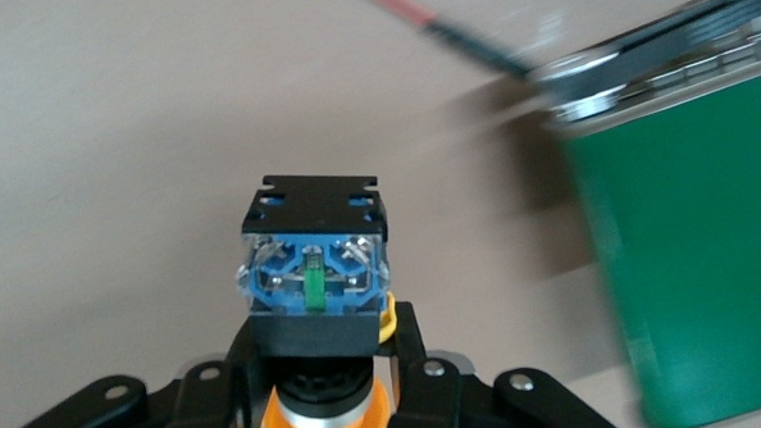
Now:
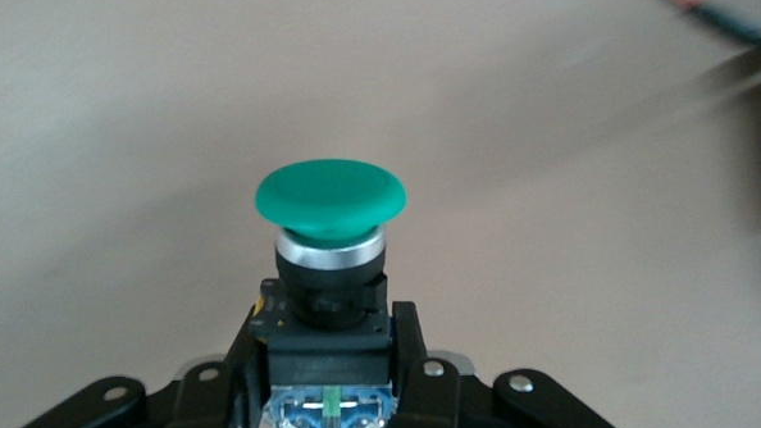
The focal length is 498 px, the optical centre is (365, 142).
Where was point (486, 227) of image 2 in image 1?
[208, 250]
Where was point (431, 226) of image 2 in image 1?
[145, 243]
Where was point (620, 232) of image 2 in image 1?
hidden
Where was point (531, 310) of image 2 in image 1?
hidden
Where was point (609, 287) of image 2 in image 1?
hidden
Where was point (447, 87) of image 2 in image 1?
[153, 93]
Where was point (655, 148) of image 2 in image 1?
[399, 179]
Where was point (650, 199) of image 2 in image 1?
[397, 236]
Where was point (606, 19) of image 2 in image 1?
[330, 31]
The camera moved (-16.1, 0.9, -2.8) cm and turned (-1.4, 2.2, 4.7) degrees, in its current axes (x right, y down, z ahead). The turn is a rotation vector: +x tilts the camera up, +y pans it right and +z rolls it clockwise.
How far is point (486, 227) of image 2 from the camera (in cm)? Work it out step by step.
Same point in image 1: (208, 250)
Lens distortion: small
With the camera's turn undone = (208, 250) rotated by (1.4, -2.2, -4.7) degrees = (197, 252)
Parallax in x = 197 - 486 = -289 px
Pixels from centre = 197 - 365 = -168 px
Depth = (focal length * move right - pixels from centre * move ahead) / parallax = (498 * (-16.1) - (-168) * (-2.8)) / (-289) = (-8017.8 - 470.4) / (-289) = -8488.2 / (-289) = 29.4 cm
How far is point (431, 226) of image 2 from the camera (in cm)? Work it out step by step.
Same point in image 1: (145, 243)
Lens distortion: small
With the camera's turn undone = (145, 243) rotated by (1.4, -2.2, -4.7) degrees = (132, 251)
Parallax in x = 132 - 431 = -299 px
Pixels from centre = 132 - 365 = -233 px
Depth = (focal length * move right - pixels from centre * move ahead) / parallax = (498 * (-16.1) - (-233) * (-2.8)) / (-299) = (-8017.8 - 652.4) / (-299) = -8670.2 / (-299) = 29.0 cm
